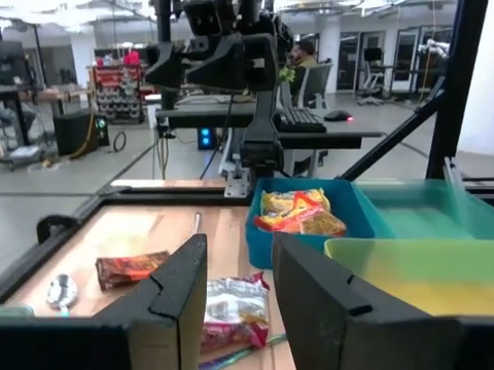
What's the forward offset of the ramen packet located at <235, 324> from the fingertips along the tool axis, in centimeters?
18.5 centimeters.

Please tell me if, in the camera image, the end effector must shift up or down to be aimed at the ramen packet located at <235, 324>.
Down.

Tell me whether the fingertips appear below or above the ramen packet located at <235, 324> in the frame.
Above.

